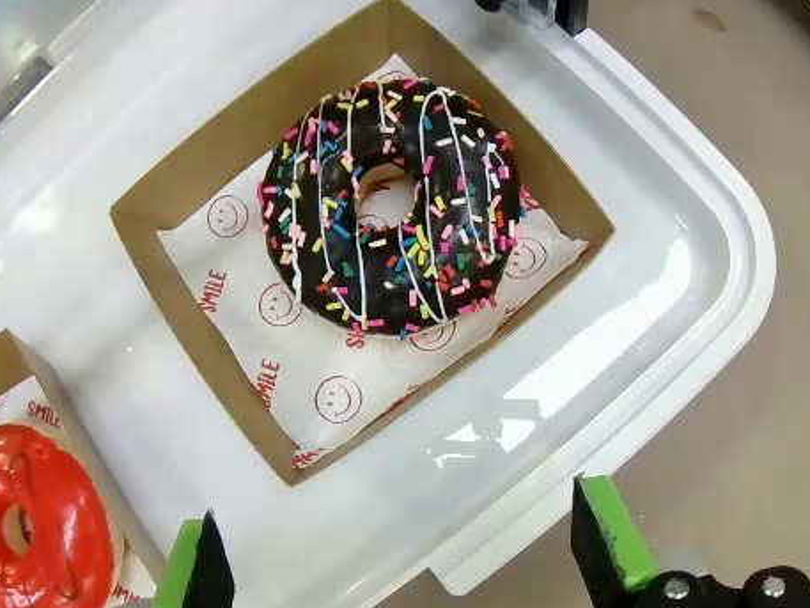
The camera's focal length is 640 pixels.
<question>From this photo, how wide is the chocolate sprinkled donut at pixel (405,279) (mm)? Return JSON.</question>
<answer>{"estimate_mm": 90}</answer>
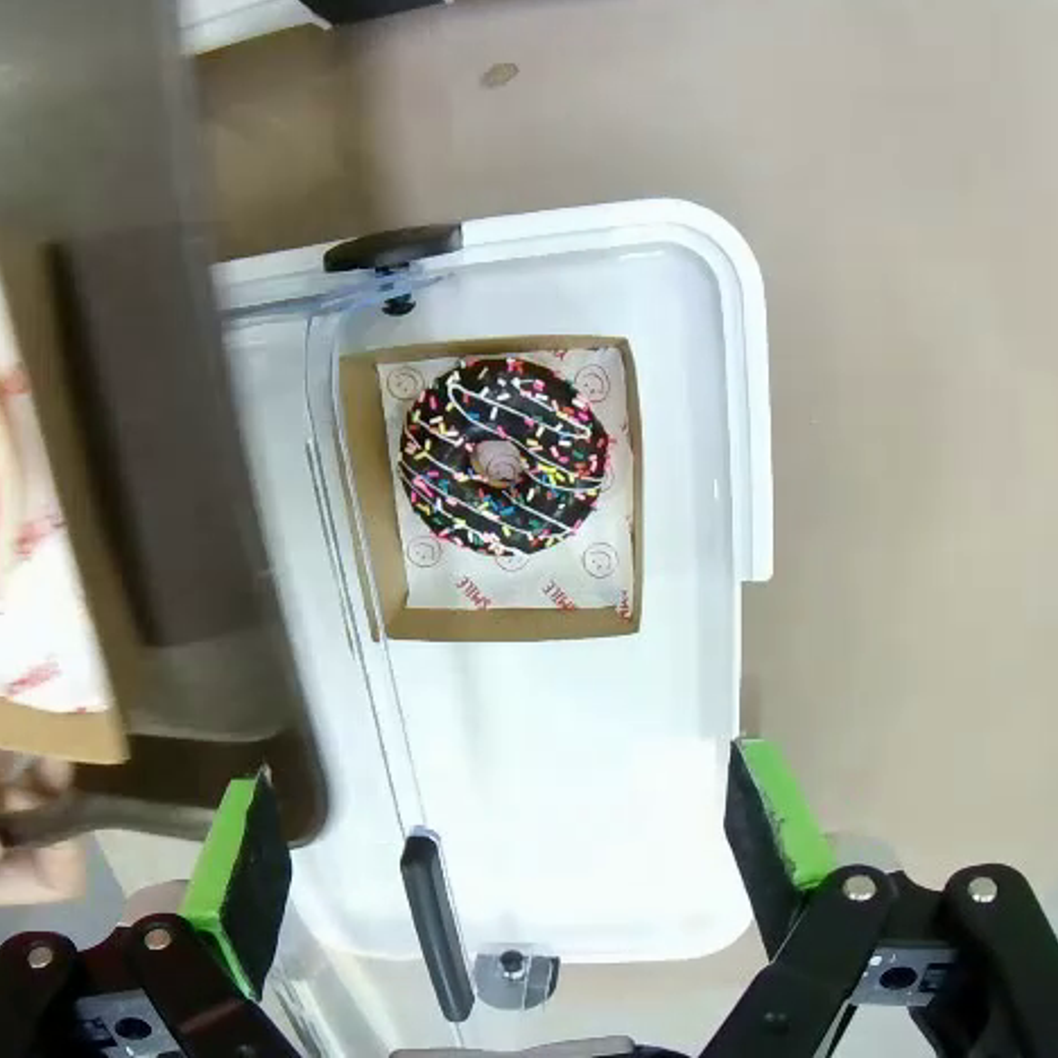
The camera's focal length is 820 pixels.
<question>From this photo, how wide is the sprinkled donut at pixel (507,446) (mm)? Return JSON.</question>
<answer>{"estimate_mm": 91}</answer>
